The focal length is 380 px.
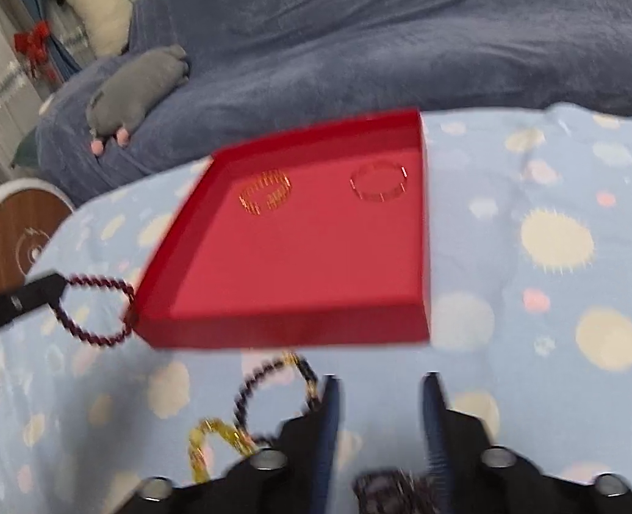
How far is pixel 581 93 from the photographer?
2.130 ft

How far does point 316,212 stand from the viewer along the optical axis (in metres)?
0.364

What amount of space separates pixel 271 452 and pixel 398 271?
21.6cm

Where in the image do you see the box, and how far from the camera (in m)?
(284, 325), 0.237 m

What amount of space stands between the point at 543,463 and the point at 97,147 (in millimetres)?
1379

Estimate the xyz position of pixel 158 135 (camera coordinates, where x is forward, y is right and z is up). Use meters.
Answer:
(1.020, -0.475, 0.364)

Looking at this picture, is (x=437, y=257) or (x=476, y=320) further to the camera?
(x=437, y=257)

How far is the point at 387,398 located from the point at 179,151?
38.95 inches

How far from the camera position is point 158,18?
4.283ft

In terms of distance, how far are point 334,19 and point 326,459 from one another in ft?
4.089

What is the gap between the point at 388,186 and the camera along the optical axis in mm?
355

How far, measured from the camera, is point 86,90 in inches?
45.58

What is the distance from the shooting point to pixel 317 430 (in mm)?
86

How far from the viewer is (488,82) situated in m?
0.719

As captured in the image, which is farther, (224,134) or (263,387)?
(224,134)

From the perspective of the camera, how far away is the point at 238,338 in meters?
0.263

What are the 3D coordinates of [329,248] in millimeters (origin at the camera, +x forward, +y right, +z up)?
(323, 11, 8)

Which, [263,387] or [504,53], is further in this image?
[504,53]

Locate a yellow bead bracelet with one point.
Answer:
(213, 442)
